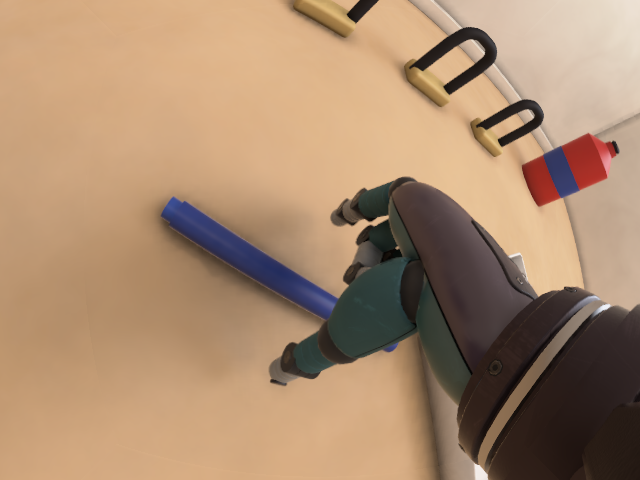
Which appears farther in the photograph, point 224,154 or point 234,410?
point 224,154

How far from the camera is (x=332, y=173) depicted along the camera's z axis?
0.284 m

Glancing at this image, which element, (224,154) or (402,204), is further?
(224,154)

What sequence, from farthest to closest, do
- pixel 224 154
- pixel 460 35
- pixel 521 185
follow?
pixel 521 185 → pixel 460 35 → pixel 224 154

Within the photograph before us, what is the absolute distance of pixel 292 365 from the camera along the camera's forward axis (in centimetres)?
13.9

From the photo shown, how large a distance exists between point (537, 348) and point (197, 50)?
1.064 ft

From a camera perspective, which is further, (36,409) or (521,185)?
(521,185)

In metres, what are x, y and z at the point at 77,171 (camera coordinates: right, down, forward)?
(-0.163, -0.046, 0.153)

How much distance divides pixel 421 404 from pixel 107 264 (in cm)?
29.8

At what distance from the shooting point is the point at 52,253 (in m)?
0.133

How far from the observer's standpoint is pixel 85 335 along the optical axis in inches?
5.24

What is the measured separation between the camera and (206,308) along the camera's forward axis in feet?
0.599

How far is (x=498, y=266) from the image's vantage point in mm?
82

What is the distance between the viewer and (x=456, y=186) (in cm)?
43.4

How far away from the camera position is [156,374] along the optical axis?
0.151 meters

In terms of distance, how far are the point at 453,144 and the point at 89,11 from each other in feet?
1.850

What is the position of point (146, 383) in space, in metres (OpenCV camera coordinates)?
(-0.104, 0.086, 0.146)

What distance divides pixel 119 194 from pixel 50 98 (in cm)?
10.9

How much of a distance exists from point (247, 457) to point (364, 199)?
18.5 centimetres

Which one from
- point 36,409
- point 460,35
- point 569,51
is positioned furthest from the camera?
point 569,51

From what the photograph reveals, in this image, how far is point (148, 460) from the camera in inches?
5.02

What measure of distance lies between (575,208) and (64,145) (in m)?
1.962

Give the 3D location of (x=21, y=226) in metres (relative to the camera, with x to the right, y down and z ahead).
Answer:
(-0.187, -0.008, 0.122)
